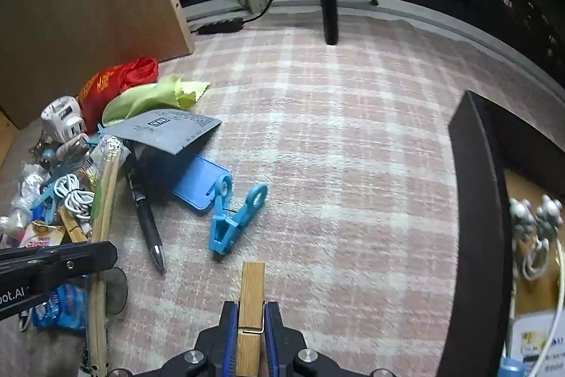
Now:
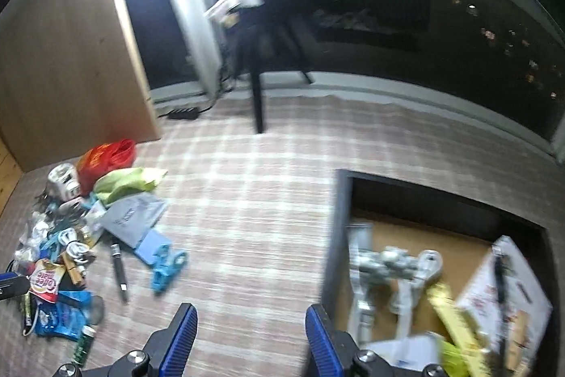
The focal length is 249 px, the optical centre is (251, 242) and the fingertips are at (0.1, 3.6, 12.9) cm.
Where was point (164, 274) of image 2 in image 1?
[230, 224]
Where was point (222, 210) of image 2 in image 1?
[309, 127]
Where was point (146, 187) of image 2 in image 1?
[183, 101]
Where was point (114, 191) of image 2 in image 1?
[132, 110]
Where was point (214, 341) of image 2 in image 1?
[328, 331]
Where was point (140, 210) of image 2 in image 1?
[177, 119]
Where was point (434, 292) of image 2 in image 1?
[556, 256]
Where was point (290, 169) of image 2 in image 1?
[387, 86]
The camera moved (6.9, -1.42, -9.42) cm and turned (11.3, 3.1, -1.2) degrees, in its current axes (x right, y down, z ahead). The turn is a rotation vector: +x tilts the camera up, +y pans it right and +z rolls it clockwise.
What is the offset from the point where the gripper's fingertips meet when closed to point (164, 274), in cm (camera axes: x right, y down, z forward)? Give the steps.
In image 1: (230, 224)
Lens distortion: too large to triangulate
Estimated depth ~ 24.1 cm
Right of the camera ~ -8.9 cm
Down from the camera ~ 3.2 cm
Offset = (right, down, depth) - fingertips = (-8.9, 3.2, 24.1) - (0.1, 3.6, 12.9) = (-9.0, -0.4, 11.2) cm
Would the fingertips close on that exact spot? no
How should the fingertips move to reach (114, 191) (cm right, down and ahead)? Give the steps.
In image 1: (132, 110)
Lens distortion: too large to triangulate
Estimated depth ~ 29.1 cm
Right of the camera ~ -18.3 cm
Down from the camera ~ -6.9 cm
Offset = (right, down, depth) - fingertips = (-18.3, -6.9, 29.1) - (0.1, 3.6, 12.9) = (-18.4, -10.5, 16.2) cm
Would the fingertips close on that exact spot? no
